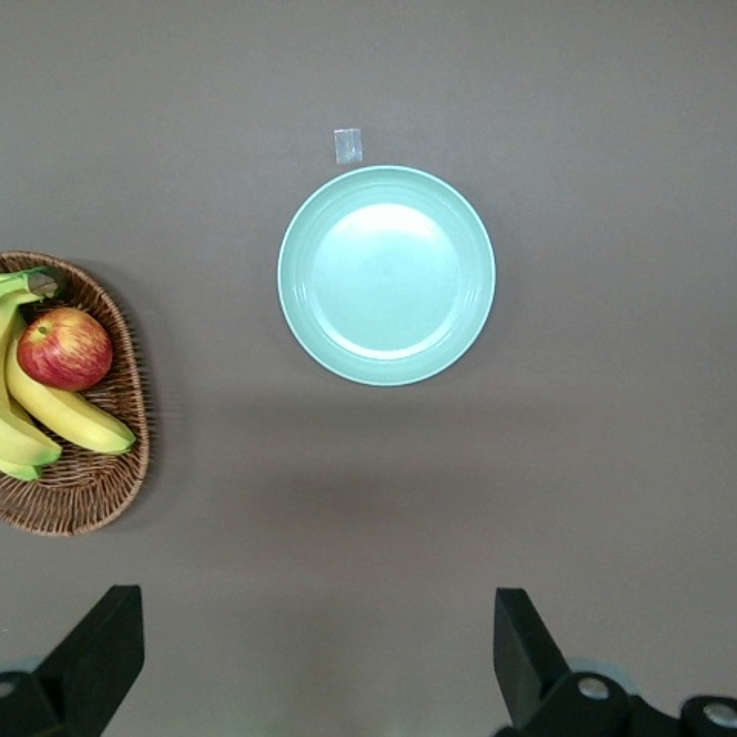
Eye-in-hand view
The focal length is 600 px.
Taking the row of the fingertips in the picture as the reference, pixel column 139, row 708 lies below it.
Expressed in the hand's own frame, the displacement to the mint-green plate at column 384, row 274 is 3.4 cm right, 12.2 cm up and 40.4 cm forward.
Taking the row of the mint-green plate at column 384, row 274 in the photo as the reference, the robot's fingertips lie below it.
